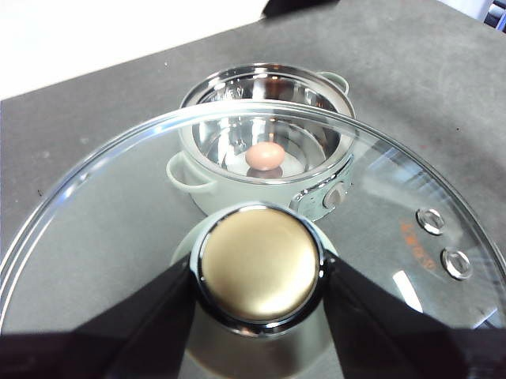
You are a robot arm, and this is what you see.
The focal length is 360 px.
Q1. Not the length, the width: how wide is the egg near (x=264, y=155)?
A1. 5.6 centimetres

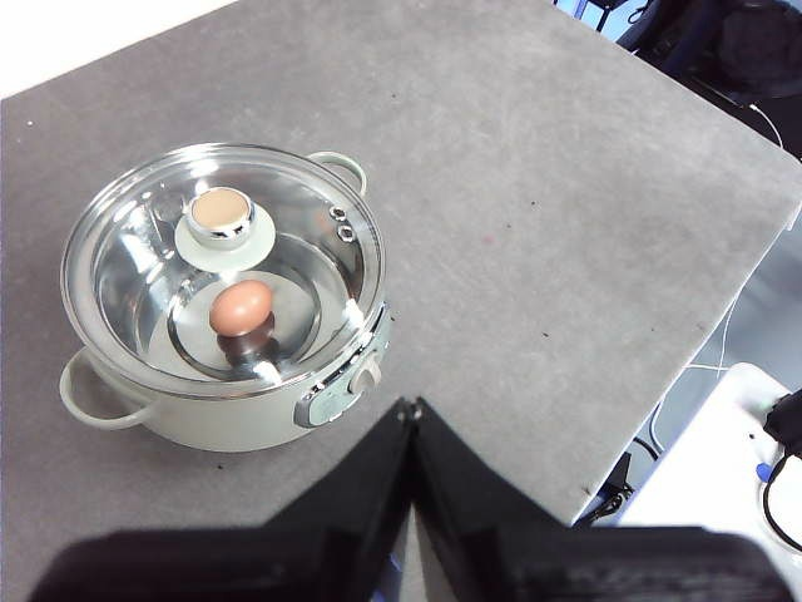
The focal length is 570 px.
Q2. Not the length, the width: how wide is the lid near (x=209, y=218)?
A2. 23.8 centimetres

